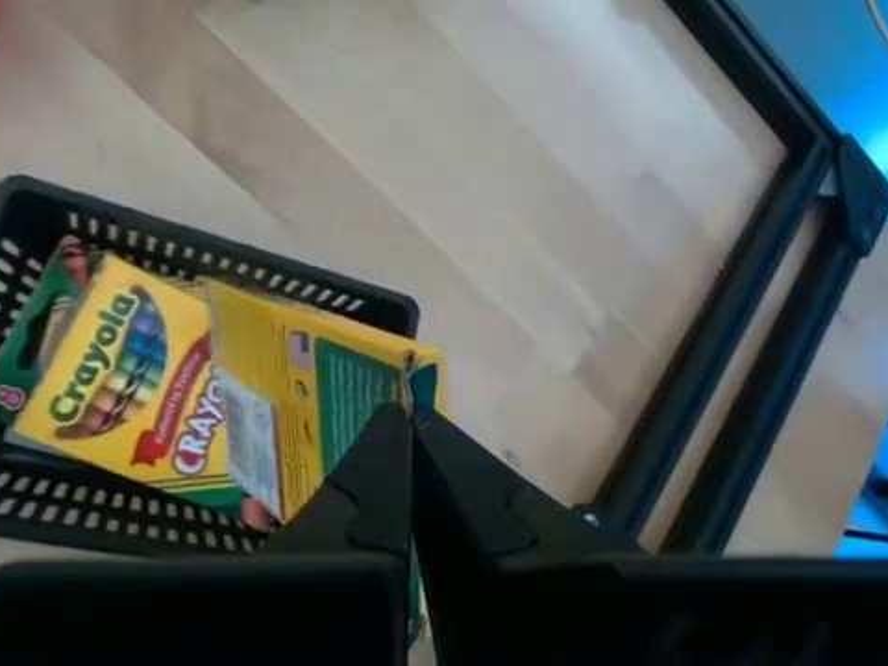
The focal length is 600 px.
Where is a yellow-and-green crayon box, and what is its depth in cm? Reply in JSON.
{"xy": [123, 407], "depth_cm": 21.0}
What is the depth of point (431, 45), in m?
0.320
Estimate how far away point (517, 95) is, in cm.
33.6
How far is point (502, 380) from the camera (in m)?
0.314
